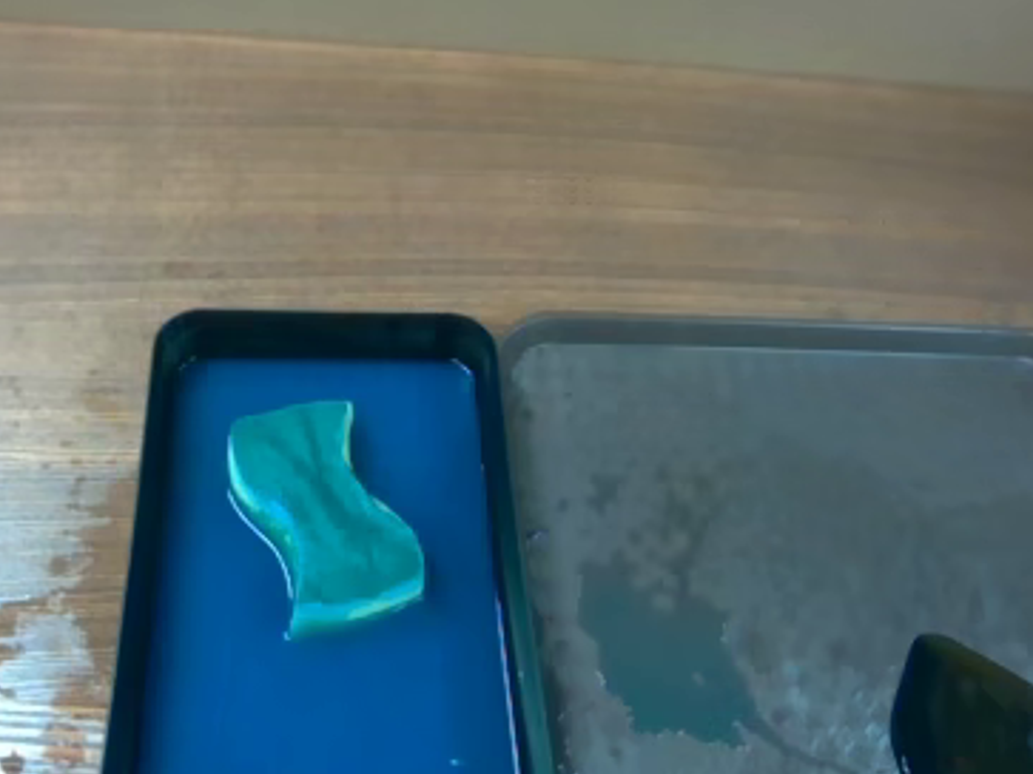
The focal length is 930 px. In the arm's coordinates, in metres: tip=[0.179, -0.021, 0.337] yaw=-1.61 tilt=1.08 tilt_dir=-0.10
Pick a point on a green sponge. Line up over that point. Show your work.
Green sponge: pixel (342, 542)
Where the gripper would land: below the image
Error right in the image ≈ -0.009 m
Error up in the image ≈ 0.162 m
Image right, in the arm's axes = (cos(yaw), sin(yaw)) = (cos(-1.61), sin(-1.61)) = (-0.039, -0.999)
Image up, in the arm's axes = (-sin(yaw), cos(yaw)) = (0.999, -0.039)
Move = error right × image right + error up × image up = -0.009 × (-0.039, -0.999) + 0.162 × (0.999, -0.039) = (0.162, 0.003) m
Target = tip + move = (0.179, -0.021) + (0.162, 0.003) = (0.341, -0.018) m
Length of the move = √(0.162² + 0.003²) = 0.162 m
Lined up before moving (within 0.02 m)? 0.162 ≥ 0.02, so no
